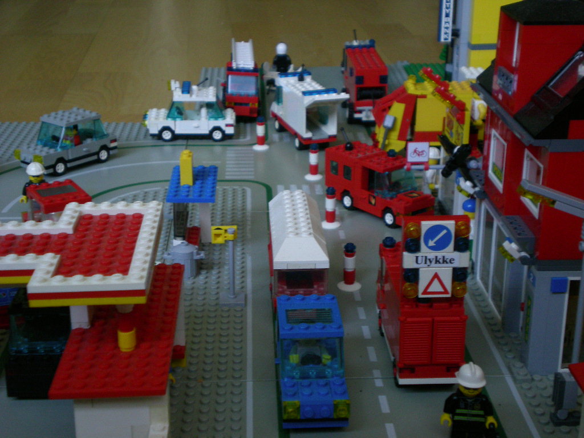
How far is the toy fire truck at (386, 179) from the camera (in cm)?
73.6
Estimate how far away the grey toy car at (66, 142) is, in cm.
83.8
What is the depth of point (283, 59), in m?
1.15
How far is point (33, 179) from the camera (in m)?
0.72
